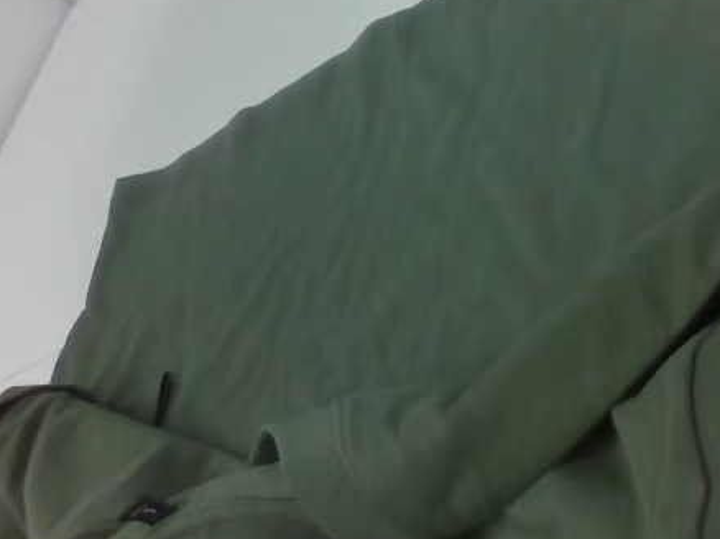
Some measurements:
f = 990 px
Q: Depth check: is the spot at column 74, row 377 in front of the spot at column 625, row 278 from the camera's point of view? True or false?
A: False
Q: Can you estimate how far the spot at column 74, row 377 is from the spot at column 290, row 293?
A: 7.5 inches
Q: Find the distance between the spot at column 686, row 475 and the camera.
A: 9.9 inches
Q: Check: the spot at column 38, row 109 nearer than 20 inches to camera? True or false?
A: False
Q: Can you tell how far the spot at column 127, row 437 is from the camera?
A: 19.2 inches
